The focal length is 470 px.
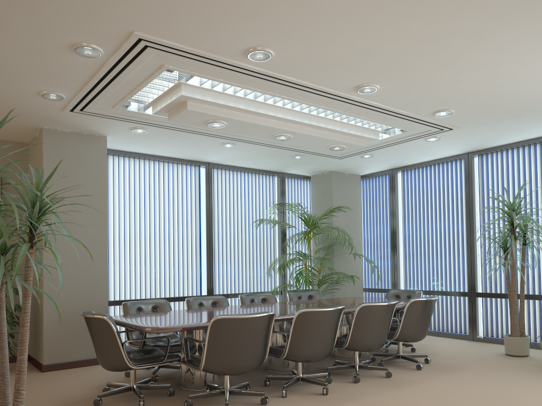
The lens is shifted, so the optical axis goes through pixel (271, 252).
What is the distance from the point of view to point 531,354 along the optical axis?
6.33 meters

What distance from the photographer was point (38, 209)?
2.21 metres

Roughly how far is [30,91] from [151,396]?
326cm

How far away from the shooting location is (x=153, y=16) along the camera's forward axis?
3298 mm

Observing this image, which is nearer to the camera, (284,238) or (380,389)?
(380,389)

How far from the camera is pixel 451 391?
458 cm

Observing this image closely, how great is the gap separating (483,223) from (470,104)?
111 inches

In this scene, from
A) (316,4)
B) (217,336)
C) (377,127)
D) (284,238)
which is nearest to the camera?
(316,4)

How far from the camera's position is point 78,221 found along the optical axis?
603 cm

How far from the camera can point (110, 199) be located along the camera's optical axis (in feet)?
23.2

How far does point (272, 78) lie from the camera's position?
4.39m

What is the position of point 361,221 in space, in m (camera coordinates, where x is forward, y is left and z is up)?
(9.57, -1.86, 0.64)

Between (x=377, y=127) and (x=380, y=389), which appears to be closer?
(x=380, y=389)

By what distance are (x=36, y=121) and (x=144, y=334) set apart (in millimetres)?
2934

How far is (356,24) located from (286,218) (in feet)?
18.9

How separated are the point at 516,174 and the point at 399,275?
2.65m

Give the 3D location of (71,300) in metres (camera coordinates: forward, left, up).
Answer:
(5.95, 2.55, -0.61)

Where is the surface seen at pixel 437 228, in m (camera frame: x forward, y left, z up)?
(8.13, -2.91, 0.42)

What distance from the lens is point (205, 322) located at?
4.30 meters

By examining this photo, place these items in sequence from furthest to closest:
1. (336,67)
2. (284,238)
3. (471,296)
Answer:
1. (284,238)
2. (471,296)
3. (336,67)

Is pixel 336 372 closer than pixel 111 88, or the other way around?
pixel 111 88

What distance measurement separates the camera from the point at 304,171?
8.82 m

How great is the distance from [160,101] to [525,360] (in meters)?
5.42
